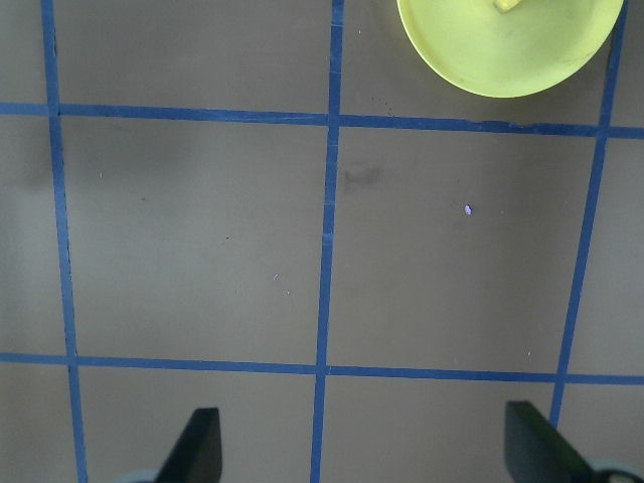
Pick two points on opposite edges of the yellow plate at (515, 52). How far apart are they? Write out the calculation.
Real size ≈ 14.8 cm
Opposite edges: (416, 48), (598, 48)
Size in the image = 598 − 416 = 182 px
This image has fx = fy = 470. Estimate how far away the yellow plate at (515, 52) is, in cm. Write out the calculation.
Depth = focal length × real size ÷ size in the image = 470 × 14.8 ÷ 182 = 38.2 cm
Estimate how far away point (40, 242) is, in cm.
43.1
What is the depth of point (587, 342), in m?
0.455
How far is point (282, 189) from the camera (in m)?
0.420
